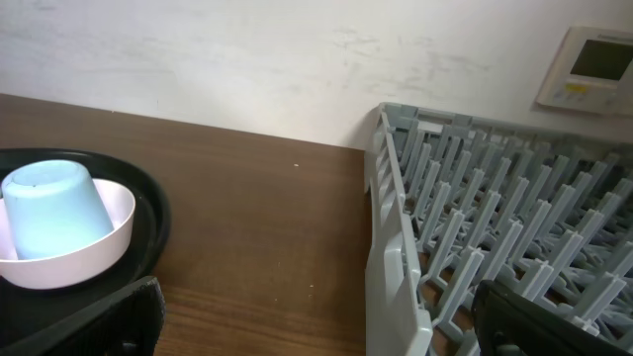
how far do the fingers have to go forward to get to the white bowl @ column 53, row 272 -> approximately 13.4cm
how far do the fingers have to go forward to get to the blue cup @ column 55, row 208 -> approximately 14.9cm
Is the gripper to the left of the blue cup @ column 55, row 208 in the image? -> nope
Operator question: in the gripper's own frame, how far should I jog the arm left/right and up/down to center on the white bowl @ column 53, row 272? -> 21.7cm to the left / 11.1cm down
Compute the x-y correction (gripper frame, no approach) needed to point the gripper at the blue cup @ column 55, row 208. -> 20.9cm to the left / 5.8cm down
